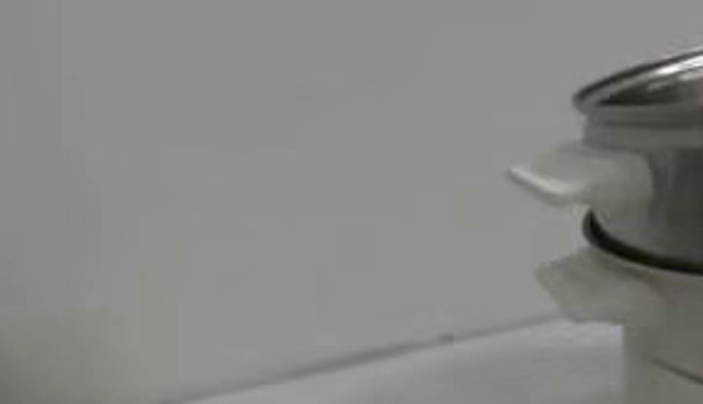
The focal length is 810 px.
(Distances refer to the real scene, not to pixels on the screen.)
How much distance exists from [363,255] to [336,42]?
18.4 cm

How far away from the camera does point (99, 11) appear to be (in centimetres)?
67.7

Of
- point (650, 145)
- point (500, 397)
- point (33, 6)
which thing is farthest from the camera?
point (33, 6)

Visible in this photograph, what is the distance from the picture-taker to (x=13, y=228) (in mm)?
705

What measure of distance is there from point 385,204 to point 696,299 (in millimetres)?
380

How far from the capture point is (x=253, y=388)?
0.74 m

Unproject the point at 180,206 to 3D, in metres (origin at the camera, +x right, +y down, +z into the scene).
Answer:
(-0.152, 0.005, 0.707)

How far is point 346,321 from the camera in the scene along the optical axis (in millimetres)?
731

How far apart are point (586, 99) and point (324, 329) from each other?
35.3 centimetres

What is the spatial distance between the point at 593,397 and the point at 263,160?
1.090 feet

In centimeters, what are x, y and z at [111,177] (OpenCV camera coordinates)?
(-21.1, -2.1, 70.1)

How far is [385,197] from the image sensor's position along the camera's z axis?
0.71m

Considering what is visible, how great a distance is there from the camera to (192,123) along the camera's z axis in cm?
69.6

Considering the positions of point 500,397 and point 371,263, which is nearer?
point 500,397

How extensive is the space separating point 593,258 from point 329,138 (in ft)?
1.07

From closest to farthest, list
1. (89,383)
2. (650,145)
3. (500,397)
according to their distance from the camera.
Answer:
(650,145) → (500,397) → (89,383)

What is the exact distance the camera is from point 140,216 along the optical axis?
707 mm

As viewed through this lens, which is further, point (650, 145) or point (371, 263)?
point (371, 263)

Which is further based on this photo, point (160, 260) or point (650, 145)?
point (160, 260)

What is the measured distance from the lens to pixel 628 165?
14.39 inches

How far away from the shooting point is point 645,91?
50.8 cm

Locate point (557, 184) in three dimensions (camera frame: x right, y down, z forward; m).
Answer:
(0.094, -0.007, 0.379)

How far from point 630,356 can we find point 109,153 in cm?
46.4
